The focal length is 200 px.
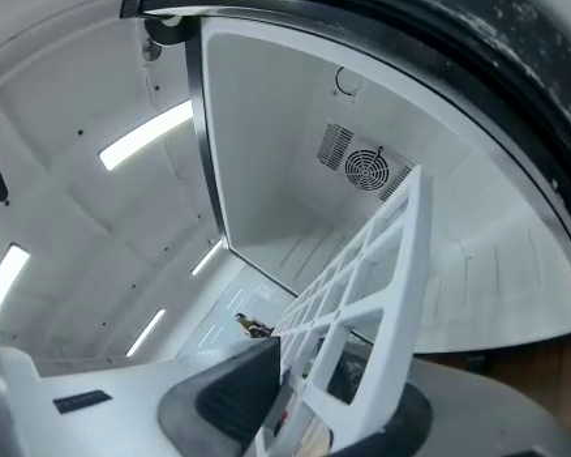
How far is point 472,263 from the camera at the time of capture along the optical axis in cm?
25.9

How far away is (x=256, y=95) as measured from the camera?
0.608 feet

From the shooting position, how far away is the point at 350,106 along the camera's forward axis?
0.888 feet

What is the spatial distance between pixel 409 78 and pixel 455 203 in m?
0.31

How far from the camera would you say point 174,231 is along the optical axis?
3.73 meters

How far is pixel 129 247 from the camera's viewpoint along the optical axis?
9.426 feet

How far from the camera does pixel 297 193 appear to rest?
0.47m

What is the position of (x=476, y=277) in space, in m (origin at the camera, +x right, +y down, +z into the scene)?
(0.316, 0.078, 0.237)

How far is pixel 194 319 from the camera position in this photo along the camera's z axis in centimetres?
402.7

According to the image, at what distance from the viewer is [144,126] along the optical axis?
1.44 m

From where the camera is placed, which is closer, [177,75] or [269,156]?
[269,156]

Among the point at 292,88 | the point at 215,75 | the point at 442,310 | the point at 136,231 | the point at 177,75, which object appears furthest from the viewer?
the point at 136,231

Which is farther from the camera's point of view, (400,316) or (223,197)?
(223,197)

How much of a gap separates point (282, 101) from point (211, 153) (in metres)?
0.12

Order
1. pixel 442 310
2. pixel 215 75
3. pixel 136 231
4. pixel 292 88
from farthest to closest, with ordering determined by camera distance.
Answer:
pixel 136 231 → pixel 442 310 → pixel 292 88 → pixel 215 75

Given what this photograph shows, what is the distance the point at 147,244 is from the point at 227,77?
399.7cm

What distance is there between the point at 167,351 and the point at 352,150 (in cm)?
510.1

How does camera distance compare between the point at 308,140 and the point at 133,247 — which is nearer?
the point at 308,140

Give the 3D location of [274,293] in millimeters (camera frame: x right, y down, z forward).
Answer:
(-282, 1569, 4640)

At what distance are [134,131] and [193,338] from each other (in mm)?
4143

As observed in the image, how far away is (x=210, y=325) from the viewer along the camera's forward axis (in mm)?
3995

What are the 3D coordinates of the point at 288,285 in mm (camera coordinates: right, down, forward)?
(6, 113, 380)

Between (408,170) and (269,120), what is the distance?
0.23 m
